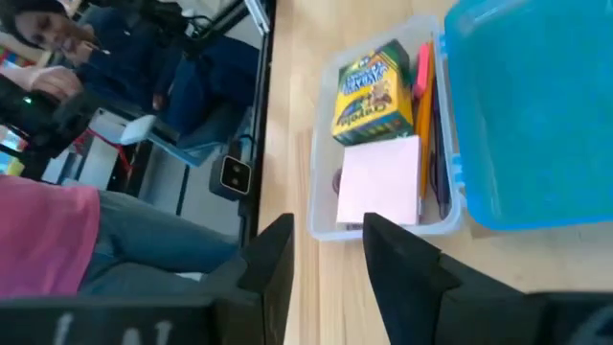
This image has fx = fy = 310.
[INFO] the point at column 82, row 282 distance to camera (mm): 672
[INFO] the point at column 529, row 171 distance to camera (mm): 220
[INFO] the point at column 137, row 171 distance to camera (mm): 2178
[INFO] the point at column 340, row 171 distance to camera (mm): 323
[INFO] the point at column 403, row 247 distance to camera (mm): 77
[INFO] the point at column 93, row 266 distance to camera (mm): 706
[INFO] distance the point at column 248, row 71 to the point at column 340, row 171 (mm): 920
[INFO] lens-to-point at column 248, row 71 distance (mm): 1131
